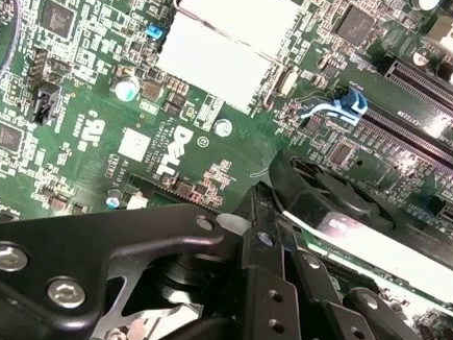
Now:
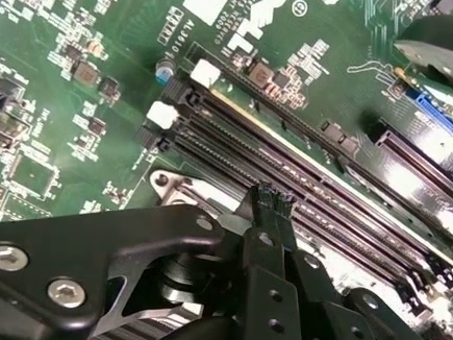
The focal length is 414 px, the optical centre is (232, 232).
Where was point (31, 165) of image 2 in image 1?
hidden
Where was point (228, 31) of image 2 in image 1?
[154, 163]
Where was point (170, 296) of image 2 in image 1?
moved
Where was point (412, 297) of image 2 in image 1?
hidden
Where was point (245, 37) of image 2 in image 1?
[167, 165]
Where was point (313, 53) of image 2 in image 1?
[221, 169]
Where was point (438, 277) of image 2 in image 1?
hidden
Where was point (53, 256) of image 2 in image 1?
on the gripper
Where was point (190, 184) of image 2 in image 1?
hidden
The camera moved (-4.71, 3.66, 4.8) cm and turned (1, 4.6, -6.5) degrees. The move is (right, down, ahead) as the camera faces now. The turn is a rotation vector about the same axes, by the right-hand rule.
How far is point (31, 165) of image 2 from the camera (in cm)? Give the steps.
In image 1: hidden, so can't triangulate
Estimated depth ~ 17.0 cm
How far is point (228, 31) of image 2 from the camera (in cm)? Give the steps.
In image 1: (154, 163)
Lens distortion: small
With the camera's turn undone = (154, 163) rotated by (-1, -4.6, 6.5) degrees = (127, 159)
Parallax in y = 159 - 31 = 128 px
Pixels from centre = 159 - 232 = -73 px
Depth = (focal length * move down - pixels from centre * move ahead) / parallax = (414 * 3.66 - (-73) * 4.8) / 128 = (1515.24 - (-350.4)) / 128 = 1865.64 / 128 = 14.6 cm
